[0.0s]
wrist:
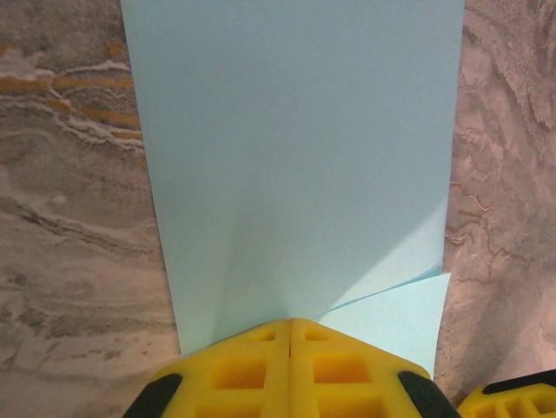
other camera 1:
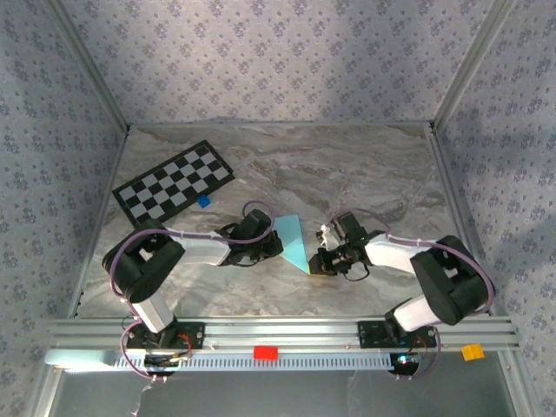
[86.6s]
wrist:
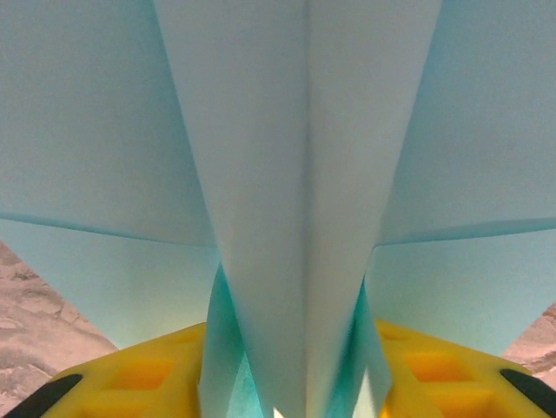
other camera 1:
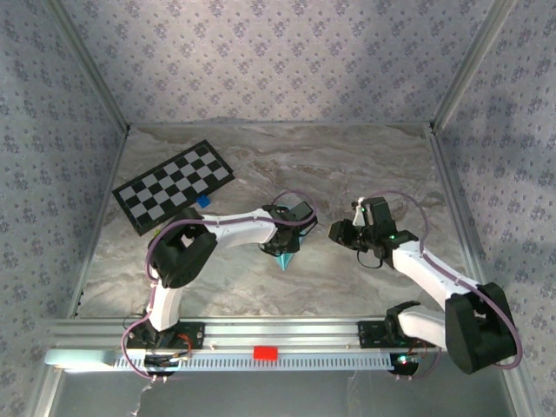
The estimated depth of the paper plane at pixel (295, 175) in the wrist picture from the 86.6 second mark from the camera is 8 cm.
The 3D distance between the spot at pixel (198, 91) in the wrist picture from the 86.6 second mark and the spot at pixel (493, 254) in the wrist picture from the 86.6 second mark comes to 8 cm.
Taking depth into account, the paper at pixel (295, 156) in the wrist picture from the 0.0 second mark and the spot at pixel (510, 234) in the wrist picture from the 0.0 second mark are 15 cm apart.
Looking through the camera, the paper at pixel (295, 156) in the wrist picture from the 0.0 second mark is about 9 cm away.
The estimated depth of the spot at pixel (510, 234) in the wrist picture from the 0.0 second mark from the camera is 18 cm.
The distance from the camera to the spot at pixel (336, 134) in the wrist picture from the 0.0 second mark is 10 cm.
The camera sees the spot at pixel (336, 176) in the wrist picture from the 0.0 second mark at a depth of 10 cm.
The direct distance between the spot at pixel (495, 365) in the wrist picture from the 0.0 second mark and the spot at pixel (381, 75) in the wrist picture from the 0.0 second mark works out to 18 cm.
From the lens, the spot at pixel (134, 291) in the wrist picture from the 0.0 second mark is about 7 cm away.
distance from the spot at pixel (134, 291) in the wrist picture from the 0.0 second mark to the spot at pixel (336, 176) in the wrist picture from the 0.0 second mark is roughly 6 cm
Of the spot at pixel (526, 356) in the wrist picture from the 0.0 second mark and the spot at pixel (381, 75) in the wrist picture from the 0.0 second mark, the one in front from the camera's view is the spot at pixel (381, 75) in the wrist picture from the 0.0 second mark.
